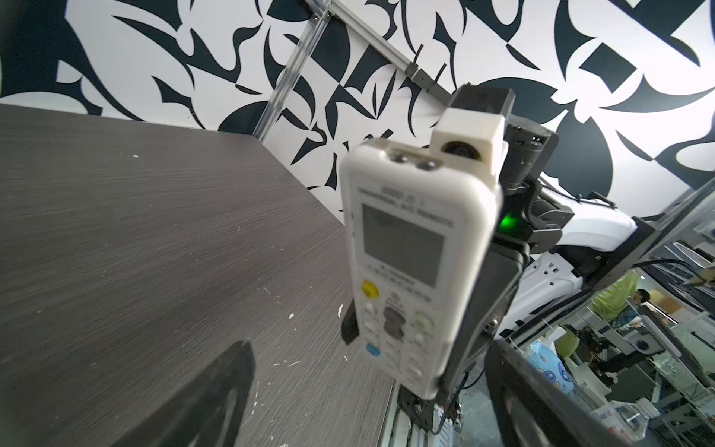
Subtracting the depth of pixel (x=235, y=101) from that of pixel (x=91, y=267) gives -435 millimeters.
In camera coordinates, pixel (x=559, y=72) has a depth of 602 millimeters.
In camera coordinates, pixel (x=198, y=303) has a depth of 337 millimeters.
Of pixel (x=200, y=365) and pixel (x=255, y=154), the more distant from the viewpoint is pixel (x=255, y=154).
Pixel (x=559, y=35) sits 591 millimeters from the camera.
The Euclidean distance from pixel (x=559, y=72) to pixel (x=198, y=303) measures 857 millimeters.
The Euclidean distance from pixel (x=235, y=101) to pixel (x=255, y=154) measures 150 millimeters.
